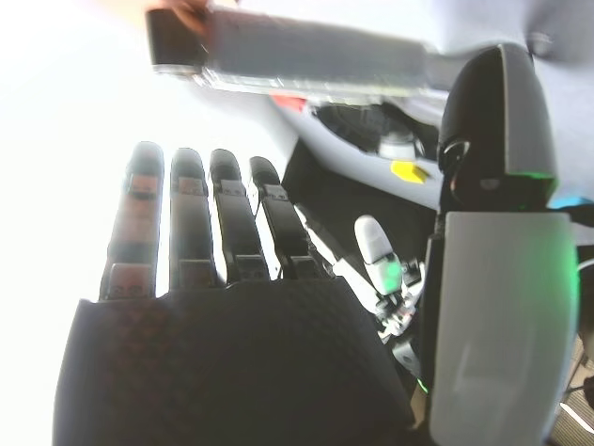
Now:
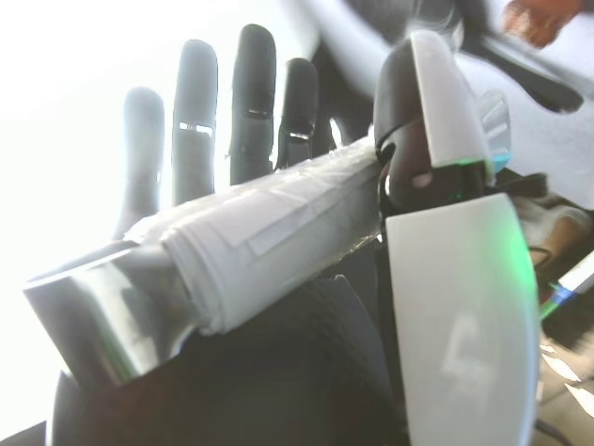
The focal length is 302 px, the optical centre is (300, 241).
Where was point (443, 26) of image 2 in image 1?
[408, 141]
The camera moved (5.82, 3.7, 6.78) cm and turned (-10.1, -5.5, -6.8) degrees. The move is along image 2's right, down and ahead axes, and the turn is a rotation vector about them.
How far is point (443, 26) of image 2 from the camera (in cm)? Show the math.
Match in image 1: (408, 141)
Lens distortion: too large to triangulate
Depth by eye ≈ 29.9 cm
